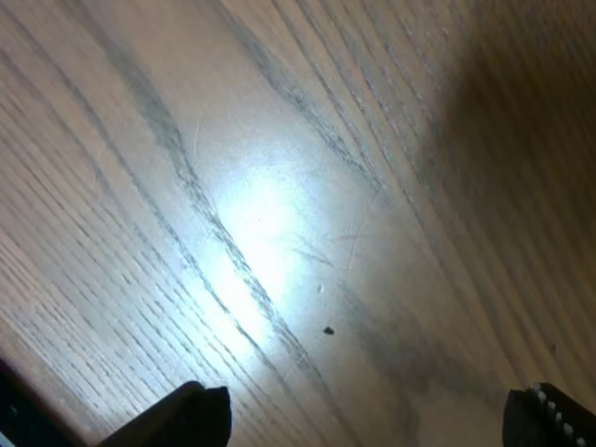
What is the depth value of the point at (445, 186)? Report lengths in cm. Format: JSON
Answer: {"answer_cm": 17.8}
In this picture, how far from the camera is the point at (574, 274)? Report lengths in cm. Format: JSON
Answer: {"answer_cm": 17.4}
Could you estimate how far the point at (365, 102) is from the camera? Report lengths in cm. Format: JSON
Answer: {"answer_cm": 17.6}
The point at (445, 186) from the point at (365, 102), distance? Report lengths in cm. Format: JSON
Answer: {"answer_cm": 4.3}
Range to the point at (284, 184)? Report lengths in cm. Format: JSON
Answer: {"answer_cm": 19.3}
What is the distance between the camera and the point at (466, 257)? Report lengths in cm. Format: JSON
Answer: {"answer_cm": 18.3}
